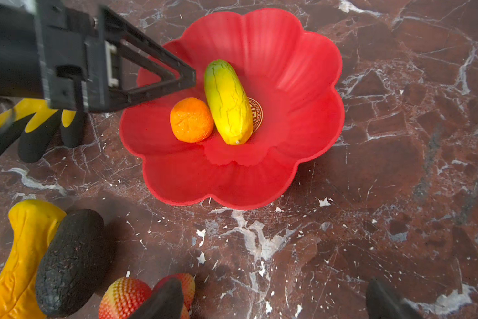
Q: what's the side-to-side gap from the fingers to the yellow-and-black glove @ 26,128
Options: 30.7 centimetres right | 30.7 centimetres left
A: 30.7 centimetres left
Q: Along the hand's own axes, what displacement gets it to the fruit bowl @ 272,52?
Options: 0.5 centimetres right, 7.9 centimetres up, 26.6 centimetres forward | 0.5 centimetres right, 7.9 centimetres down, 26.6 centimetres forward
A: 0.5 centimetres right, 7.9 centimetres up, 26.6 centimetres forward
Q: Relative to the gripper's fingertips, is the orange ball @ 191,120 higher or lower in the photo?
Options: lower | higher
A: higher
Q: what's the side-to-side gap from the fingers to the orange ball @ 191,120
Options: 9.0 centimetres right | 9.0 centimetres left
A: 9.0 centimetres left
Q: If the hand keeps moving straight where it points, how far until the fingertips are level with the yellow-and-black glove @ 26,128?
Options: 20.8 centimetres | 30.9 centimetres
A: 20.8 centimetres
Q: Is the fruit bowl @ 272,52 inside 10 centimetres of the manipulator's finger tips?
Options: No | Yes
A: No
